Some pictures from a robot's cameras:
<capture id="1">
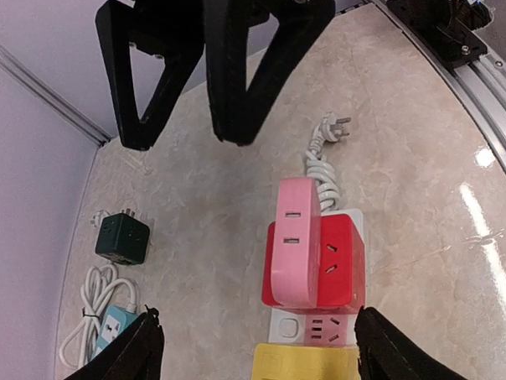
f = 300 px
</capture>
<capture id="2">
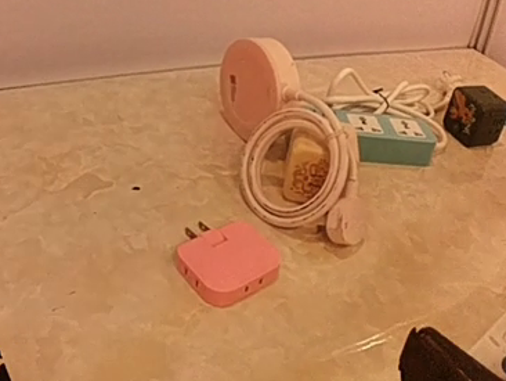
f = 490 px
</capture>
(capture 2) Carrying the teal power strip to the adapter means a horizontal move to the left in the frame.
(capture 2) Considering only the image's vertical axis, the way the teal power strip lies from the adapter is up.
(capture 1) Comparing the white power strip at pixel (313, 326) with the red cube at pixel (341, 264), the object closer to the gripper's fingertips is the red cube.
